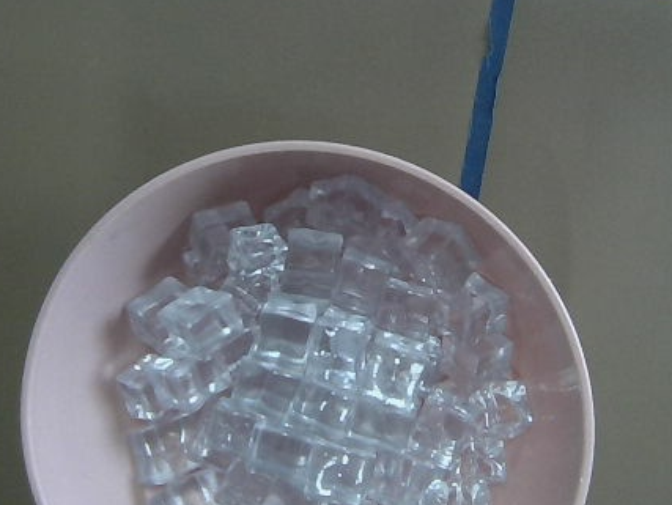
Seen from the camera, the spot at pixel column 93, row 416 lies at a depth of 310 mm.
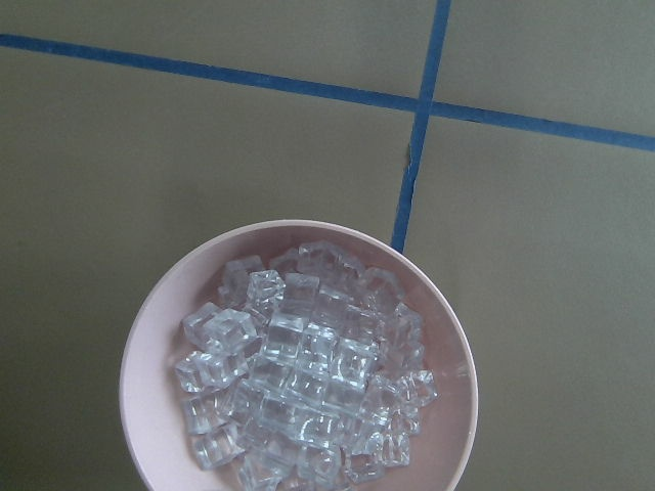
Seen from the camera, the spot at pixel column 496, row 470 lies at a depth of 359 mm.
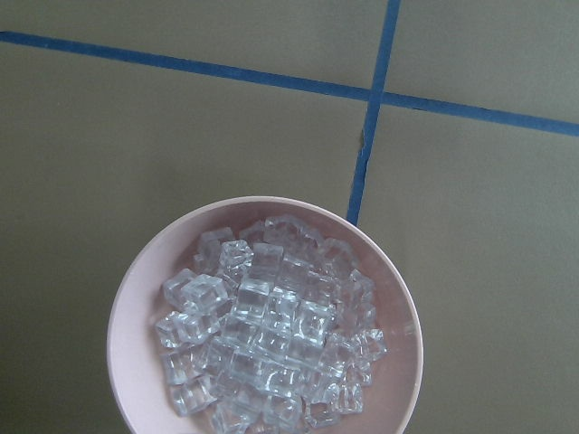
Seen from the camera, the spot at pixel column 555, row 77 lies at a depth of 342 mm.
